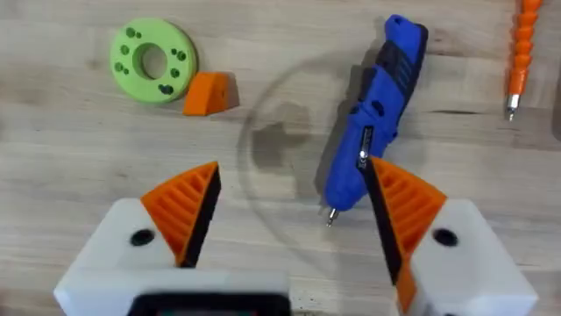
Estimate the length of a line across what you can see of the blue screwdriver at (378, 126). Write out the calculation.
Actual size ≈ 5.3 cm
Edge pixels: (348, 114), (396, 133)
Apparent size = √((396 - 348)² + (133 - 114)²) = 52 px
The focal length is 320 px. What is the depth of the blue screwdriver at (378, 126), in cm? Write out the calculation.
Distance from the camera = focal length · actual size / apparent size = 320 · 5.3 / 52 = 32.6 cm
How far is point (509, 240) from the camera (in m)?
0.383
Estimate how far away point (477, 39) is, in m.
0.343
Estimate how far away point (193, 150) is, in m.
0.378
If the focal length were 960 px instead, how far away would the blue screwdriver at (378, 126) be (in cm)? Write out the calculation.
Distance from the camera = focal length · actual size / apparent size = 960 · 5.3 / 52 = 97.8 cm
